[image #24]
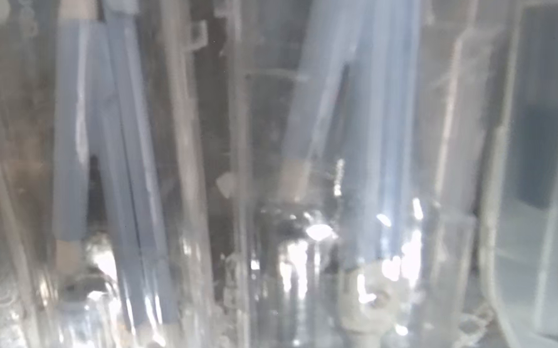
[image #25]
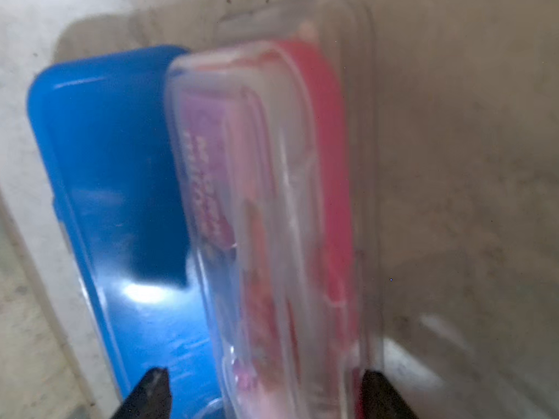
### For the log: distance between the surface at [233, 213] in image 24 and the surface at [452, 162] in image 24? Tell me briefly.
Around 1.9 inches, point to point.

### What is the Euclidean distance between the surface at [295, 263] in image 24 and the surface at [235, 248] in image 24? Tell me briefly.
The distance is about 0.6 inches.

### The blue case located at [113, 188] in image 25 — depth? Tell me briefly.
Its depth is about 3.8 inches.

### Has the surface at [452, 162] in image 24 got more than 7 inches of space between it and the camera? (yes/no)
No

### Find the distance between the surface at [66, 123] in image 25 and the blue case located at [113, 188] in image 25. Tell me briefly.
approx 0.7 inches

